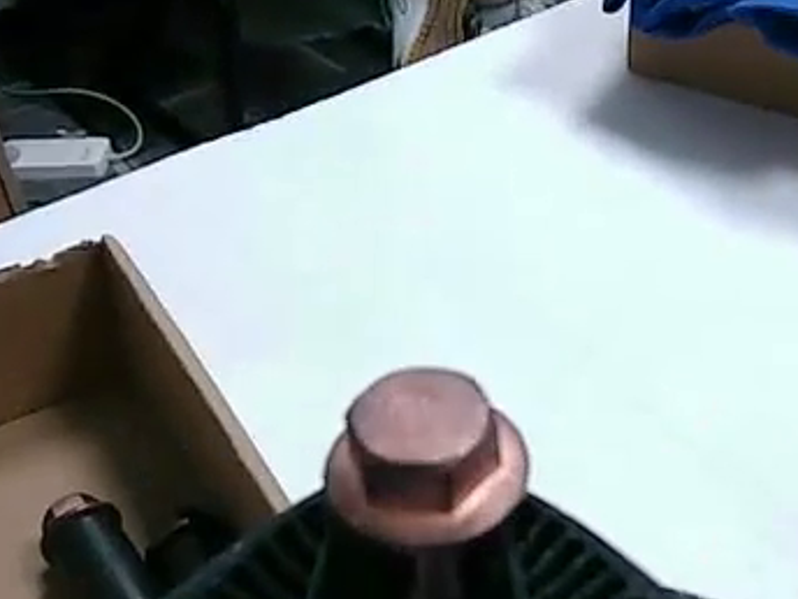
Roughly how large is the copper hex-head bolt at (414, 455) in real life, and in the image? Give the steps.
Physical size ≈ 2.0 cm
Edge pixels: (357, 398), (489, 530)
Apparent size = √((489 − 357)² + (530 − 398)²) = 187 px
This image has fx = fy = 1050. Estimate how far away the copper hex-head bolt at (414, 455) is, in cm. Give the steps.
Depth = focal length × physical size ÷ apparent size = 1050 × 2.0 ÷ 187 = 11.2 cm
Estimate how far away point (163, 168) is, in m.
0.382
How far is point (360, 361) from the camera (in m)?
0.316
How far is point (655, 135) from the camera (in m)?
0.401
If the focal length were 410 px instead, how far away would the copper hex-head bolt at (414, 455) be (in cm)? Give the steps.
Depth = focal length × physical size ÷ apparent size = 410 × 2.0 ÷ 187 = 4.4 cm
